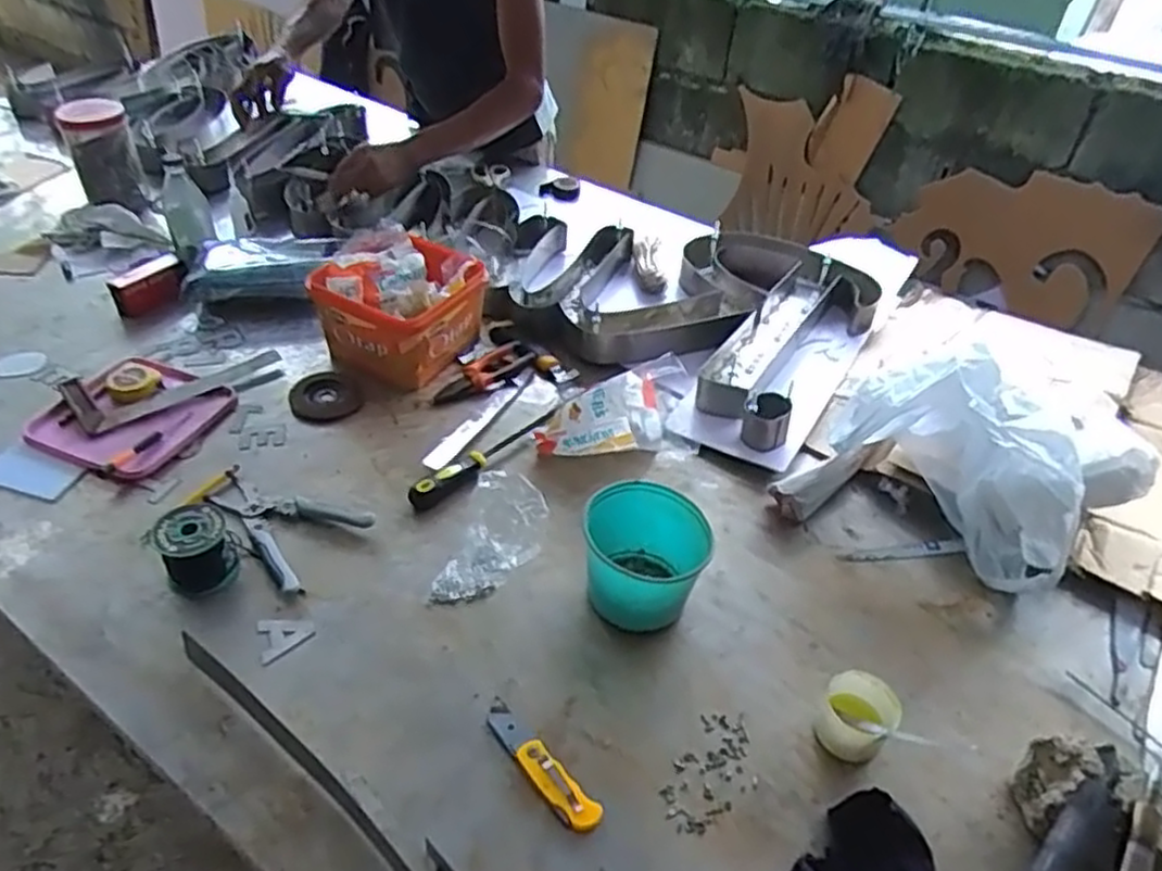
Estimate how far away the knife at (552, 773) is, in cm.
69.9
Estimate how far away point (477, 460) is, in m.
0.949
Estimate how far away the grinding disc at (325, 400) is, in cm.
105.5
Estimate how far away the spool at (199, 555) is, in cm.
81.0
